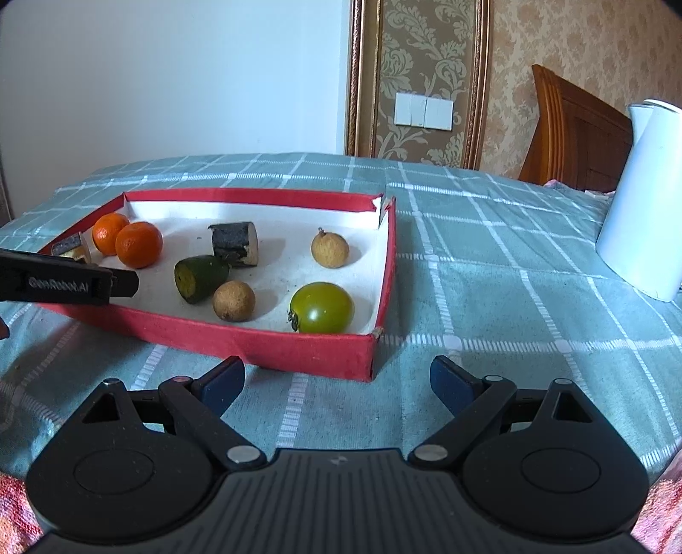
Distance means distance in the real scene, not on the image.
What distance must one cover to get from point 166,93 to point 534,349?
0.972 metres

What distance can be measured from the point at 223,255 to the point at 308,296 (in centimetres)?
9.4

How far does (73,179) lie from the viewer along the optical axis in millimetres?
729

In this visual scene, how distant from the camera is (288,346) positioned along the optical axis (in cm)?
14.8

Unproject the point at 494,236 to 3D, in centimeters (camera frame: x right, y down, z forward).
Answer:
(17.5, -5.4, 32.5)

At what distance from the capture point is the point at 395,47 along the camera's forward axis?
2.104 ft

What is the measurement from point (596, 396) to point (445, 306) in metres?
0.130

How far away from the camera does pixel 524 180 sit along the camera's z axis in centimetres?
92.2

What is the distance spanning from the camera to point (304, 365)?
15.8 centimetres

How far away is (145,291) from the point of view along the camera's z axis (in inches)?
8.44

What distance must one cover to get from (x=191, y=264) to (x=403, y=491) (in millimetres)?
194

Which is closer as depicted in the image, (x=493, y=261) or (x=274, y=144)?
(x=493, y=261)

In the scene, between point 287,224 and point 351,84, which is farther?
point 351,84

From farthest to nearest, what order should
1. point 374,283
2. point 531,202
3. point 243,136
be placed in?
point 243,136 → point 531,202 → point 374,283

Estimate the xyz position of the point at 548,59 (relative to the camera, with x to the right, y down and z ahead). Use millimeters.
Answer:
(739, -788, 721)

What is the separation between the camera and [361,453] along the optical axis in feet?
0.186

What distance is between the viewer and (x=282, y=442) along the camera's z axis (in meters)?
0.131

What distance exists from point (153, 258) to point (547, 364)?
1.017ft

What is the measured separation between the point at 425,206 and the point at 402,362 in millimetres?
258

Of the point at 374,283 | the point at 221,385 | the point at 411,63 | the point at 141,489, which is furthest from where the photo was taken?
the point at 411,63

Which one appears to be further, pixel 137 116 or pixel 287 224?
pixel 137 116

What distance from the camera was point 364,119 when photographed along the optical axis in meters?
0.738

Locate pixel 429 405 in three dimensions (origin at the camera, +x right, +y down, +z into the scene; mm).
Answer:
(47, 62, 151)
